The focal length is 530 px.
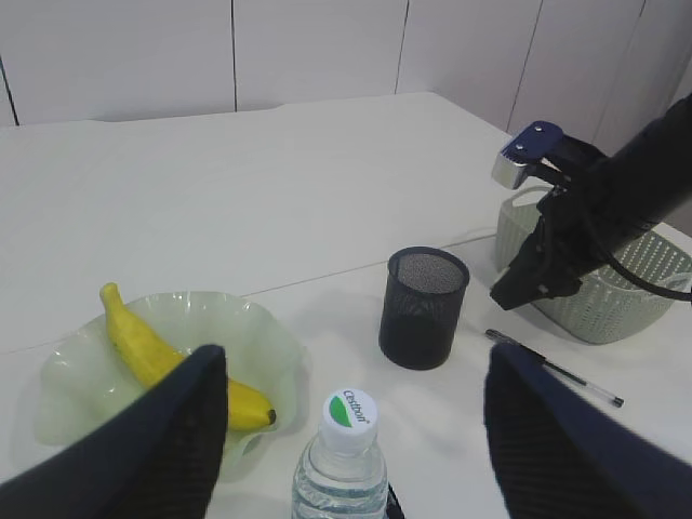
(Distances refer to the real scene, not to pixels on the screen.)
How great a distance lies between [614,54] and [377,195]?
3.566 feet

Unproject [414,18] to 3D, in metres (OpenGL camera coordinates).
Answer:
(0.151, 0.495, -1.189)

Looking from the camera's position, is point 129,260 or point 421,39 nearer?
point 129,260

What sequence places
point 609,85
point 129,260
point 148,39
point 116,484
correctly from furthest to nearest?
point 609,85
point 148,39
point 129,260
point 116,484

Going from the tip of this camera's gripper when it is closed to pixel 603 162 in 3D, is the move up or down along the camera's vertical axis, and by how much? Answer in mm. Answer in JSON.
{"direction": "up", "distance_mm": 96}

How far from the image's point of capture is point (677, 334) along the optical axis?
0.644 metres

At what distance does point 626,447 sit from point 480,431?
1.504 feet

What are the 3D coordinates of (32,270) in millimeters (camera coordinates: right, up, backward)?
(-377, -36, -645)

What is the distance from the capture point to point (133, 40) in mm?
969

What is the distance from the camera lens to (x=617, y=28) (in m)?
1.488

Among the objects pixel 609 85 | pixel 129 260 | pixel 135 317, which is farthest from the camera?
pixel 609 85

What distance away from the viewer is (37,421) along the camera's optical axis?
1.363 ft

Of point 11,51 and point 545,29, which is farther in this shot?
point 545,29

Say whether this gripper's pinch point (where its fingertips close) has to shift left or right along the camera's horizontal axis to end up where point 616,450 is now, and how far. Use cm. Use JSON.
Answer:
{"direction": "right", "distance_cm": 3.6}

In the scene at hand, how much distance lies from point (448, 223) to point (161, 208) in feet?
1.409

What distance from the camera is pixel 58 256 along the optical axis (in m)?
0.671

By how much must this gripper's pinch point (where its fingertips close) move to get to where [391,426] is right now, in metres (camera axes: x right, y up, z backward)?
(0.040, -0.142, -0.379)

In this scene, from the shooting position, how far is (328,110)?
3.813 feet

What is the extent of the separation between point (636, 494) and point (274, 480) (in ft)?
1.401

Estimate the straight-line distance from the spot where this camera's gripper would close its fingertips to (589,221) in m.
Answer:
0.368

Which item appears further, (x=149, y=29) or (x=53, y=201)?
(x=149, y=29)

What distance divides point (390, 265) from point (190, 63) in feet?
2.311

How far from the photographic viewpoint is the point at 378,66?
3.994ft

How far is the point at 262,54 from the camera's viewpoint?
1084 mm

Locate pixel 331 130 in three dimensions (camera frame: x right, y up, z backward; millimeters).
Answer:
(-31, 225, -1074)

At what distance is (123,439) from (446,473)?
0.438 metres

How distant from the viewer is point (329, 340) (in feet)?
1.928
